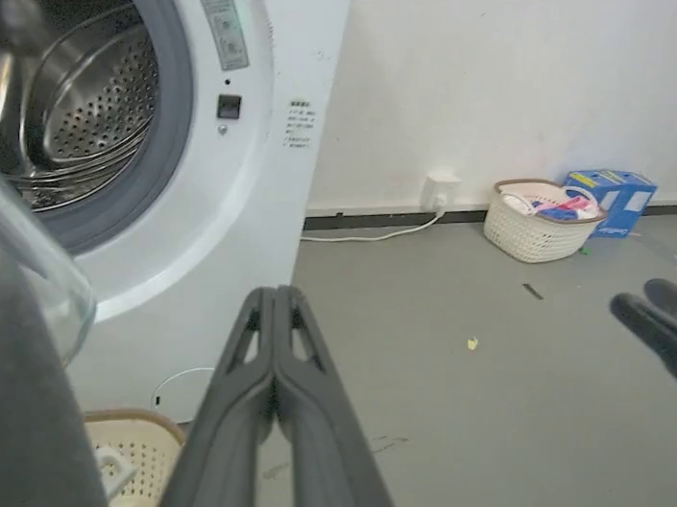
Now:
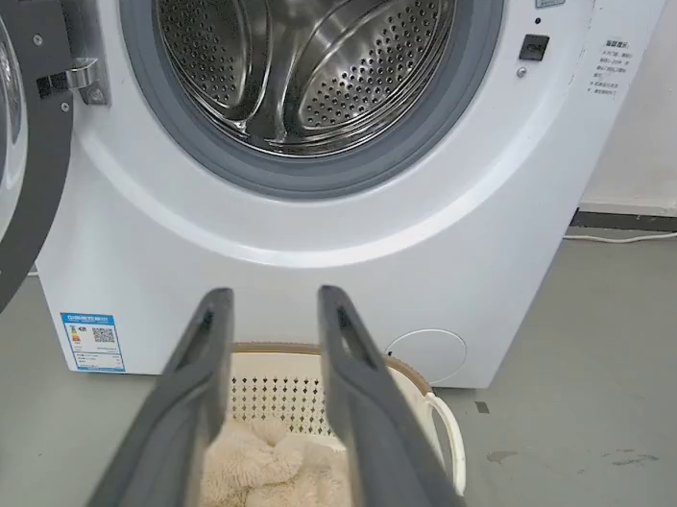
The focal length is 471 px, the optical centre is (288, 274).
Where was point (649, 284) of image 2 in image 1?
[401, 276]
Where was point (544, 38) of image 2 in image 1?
[236, 98]
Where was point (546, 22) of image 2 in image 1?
[235, 83]
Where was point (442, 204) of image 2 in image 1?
[175, 252]
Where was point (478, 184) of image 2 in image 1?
[206, 232]
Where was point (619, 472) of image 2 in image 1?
[376, 458]
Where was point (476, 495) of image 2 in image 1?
out of view
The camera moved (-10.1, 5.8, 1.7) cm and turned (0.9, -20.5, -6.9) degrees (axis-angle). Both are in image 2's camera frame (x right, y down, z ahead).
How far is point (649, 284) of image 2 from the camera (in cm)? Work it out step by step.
Same point in image 1: (401, 276)
Lens distortion: too large to triangulate
Estimated depth ≈ 96.6 cm
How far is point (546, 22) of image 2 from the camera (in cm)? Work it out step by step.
Same point in image 1: (235, 83)
Lens distortion: too large to triangulate
Estimated depth ≈ 40.9 cm
